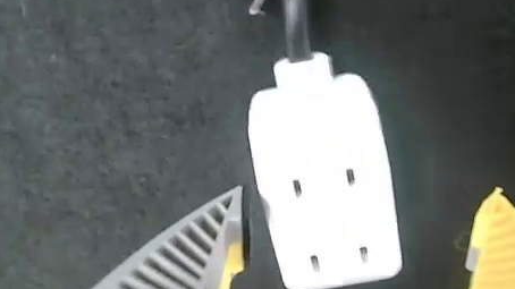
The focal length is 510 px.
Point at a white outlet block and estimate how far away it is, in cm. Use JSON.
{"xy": [326, 187], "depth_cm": 10.8}
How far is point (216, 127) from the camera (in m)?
0.132
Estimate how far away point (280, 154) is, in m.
0.106
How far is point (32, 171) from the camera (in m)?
0.138
